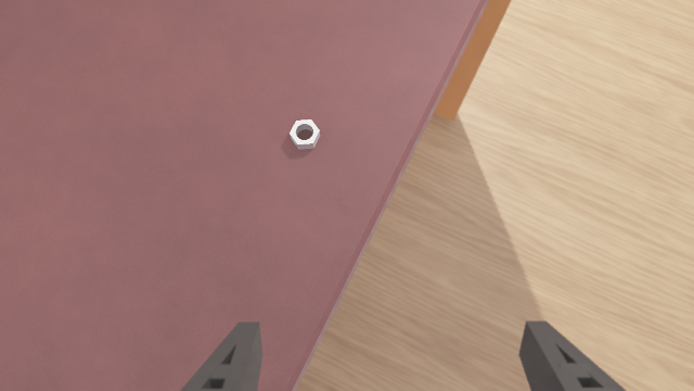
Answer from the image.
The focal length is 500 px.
1. Quick one: the point at [373, 339] nearer the lens than the nut at [303, 126]? Reply YES or NO.
NO
2. Tell me how far into the scene the point at [48, 301] sits, measured from the camera.
I'd estimate 17.1 cm.
3. Could you estimate how far the point at [574, 160] is from the camera?
Around 85.1 cm.
4. I need to know: is the point at [120, 356] nearer the camera than the point at [124, 9] is? Reply YES or NO.
YES
5. Distance of the point at [194, 344] from the lens?
16.7 cm.
6. Please give distance of the nut at [303, 126] from the point at [574, 160].
It's about 77.9 cm.
7. Estimate the true distance between the point at [188, 38] and the point at [48, 301].
Roughly 11.1 cm.
8. From the camera, how far is the point at [188, 38]?
Depth: 20.1 cm.
